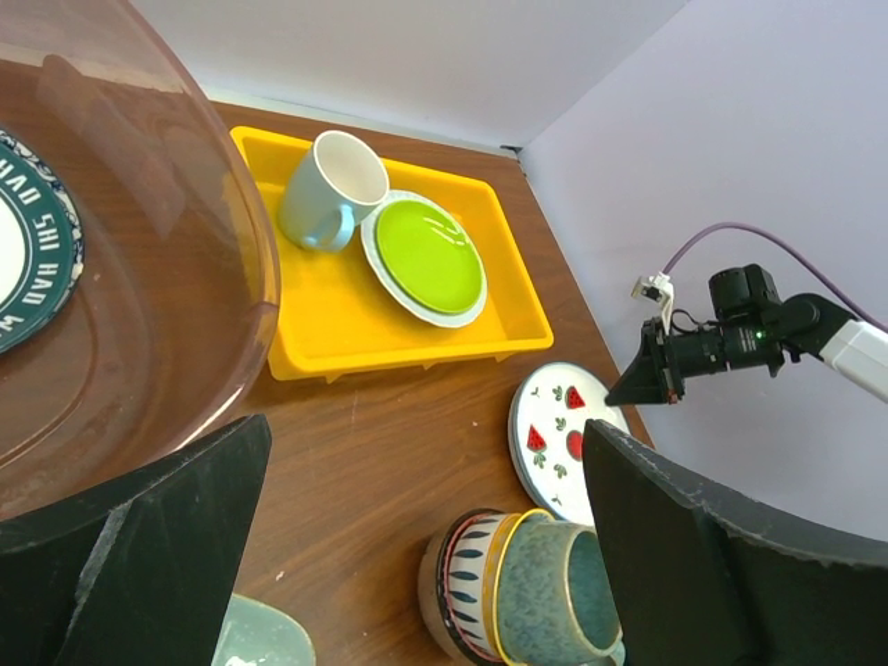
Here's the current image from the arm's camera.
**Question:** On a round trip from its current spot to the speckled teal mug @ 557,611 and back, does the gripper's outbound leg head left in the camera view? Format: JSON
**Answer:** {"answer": "no"}

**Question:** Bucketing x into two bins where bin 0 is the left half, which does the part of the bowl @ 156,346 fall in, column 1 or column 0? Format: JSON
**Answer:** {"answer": "column 0"}

